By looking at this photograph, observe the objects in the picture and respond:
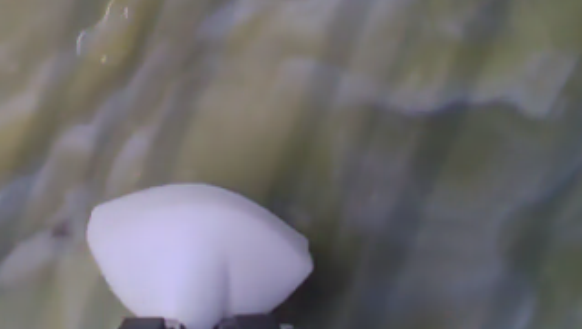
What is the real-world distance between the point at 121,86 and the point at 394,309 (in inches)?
4.48

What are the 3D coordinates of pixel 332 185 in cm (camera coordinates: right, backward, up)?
(1.3, -26.9, -0.7)

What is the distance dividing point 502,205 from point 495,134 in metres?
0.023

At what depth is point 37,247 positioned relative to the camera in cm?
26.4

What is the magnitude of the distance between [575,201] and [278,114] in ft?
0.324

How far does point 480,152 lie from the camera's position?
0.891ft

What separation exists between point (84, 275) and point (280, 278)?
9.7cm

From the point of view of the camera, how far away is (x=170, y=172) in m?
0.265

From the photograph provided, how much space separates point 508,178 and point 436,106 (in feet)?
0.105

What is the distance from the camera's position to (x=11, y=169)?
0.855 feet

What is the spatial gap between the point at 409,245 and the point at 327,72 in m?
0.062

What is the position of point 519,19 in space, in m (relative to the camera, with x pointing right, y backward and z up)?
(0.072, -0.268, 0.046)

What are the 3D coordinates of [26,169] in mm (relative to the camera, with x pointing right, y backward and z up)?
(-85, -261, -2)

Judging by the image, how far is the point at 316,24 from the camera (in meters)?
0.263

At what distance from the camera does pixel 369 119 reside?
268mm

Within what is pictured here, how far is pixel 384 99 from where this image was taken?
267 millimetres

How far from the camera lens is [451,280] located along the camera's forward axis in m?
0.275

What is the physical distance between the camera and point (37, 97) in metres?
0.259
